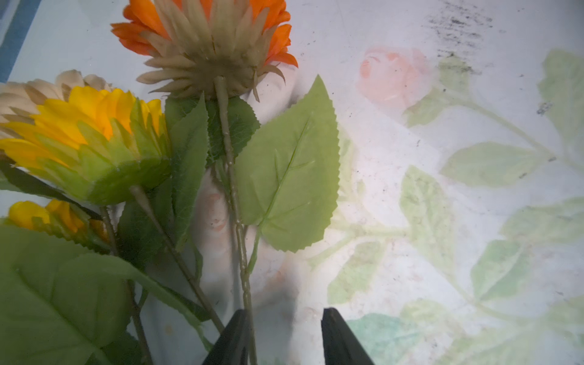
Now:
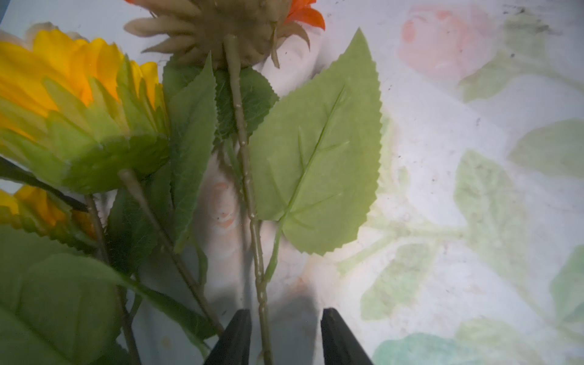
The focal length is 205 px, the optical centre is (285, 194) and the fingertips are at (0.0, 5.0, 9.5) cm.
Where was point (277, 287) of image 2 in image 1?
[260, 280]
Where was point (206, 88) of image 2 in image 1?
[200, 120]
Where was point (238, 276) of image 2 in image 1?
[228, 272]
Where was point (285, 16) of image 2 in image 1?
[263, 61]
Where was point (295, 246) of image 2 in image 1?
[273, 245]
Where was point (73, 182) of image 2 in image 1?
[95, 197]
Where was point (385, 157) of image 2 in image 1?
[346, 172]
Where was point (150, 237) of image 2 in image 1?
[155, 240]
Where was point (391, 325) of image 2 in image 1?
[350, 308]
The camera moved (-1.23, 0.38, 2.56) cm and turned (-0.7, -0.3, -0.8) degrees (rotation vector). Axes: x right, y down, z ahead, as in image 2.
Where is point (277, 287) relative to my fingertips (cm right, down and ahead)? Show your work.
Match in image 1: (260, 280)
Lens distortion: small
Corrected for the turn = (260, 280) rotated by (0.7, 0.3, 0.8) degrees = (260, 277)
Shift in x = 260 − 277 = -17 px
Pixels from centre = 260 − 285 = -25 px
Depth = (focal length × move right − pixels from centre × move ahead) ÷ shift = (205 × (-1.23) − (-25) × 2.56) ÷ (-17) = (-252.15 − (-64)) ÷ (-17) = -188.15 ÷ (-17) = 11.1 cm
Right of the camera ≈ -0.4 cm
Down from the camera ≈ 4.7 cm
From the fingertips = (right, down, depth) − fingertips = (-0.4, 4.7, 11.1) − (0.0, 5.0, 9.5) = (-0.4, -0.3, 1.6) cm
Between the fingers? no
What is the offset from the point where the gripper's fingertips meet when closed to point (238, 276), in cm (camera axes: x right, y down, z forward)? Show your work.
Match in image 1: (228, 272)
Lens distortion: small, but non-square pixels can throw off triangulation
Depth by eye ≈ 11.8 cm
Right of the camera ≈ -2.7 cm
Down from the camera ≈ 4.4 cm
From the fingertips = (right, down, depth) − fingertips = (-2.7, 4.4, 11.8) − (0.0, 5.0, 9.5) = (-2.7, -0.6, 2.3) cm
Between the fingers? no
